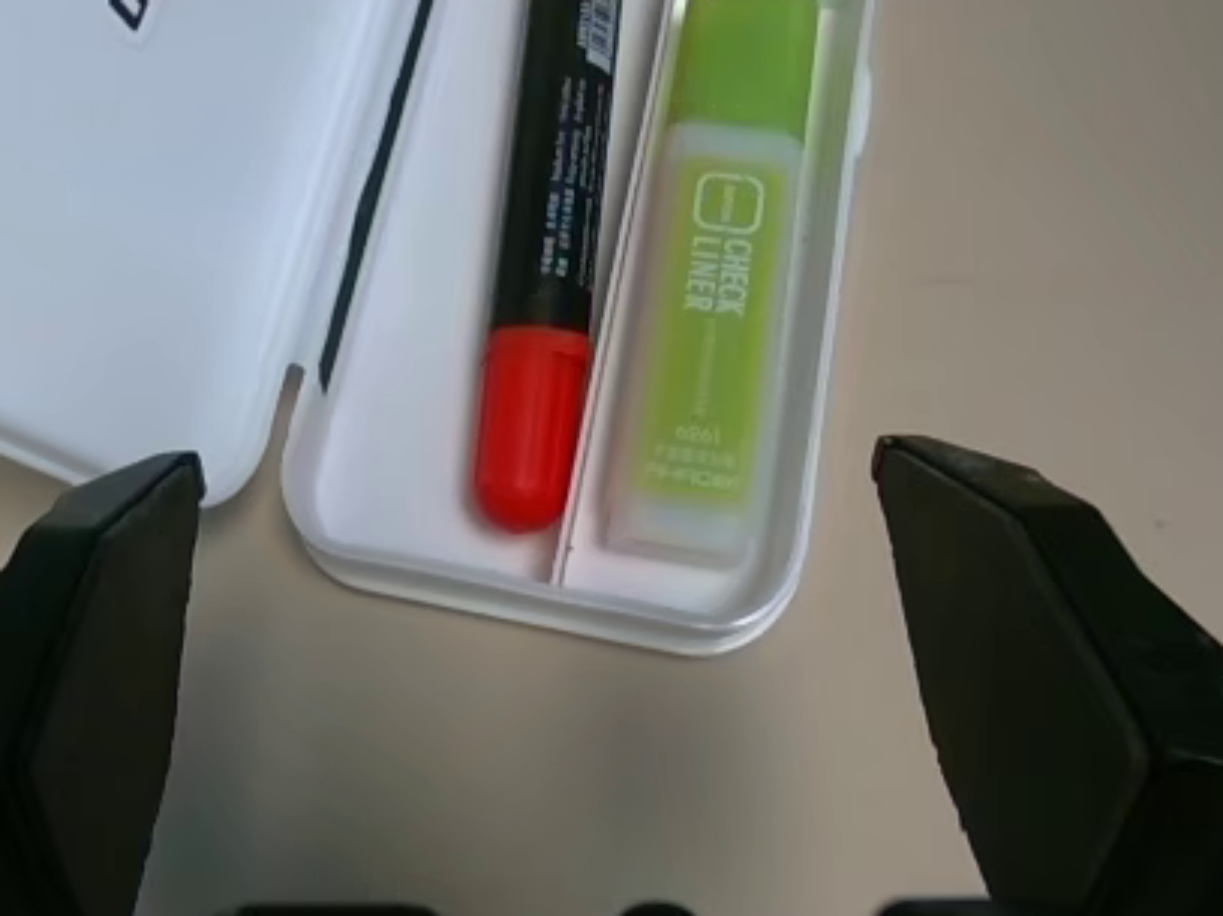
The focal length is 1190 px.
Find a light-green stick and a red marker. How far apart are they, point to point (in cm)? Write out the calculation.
Light-green stick: pixel (722, 256), depth ~ 20.6 cm
Red marker: pixel (548, 214), depth ~ 20.8 cm
Gap in the image plane ~ 3.1 cm
Depth gap = 20.8 - 20.6 = 0.2 cm
Distance = sqrt(gap in the image plane**2 + depth gap**2) = sqrt(3.1**2 + 0.2**2) = 3.1 cm
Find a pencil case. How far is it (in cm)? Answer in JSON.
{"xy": [91, 52], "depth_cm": 18.4}
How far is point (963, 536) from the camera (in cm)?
10.5
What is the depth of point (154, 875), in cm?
18.5
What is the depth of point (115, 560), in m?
0.098
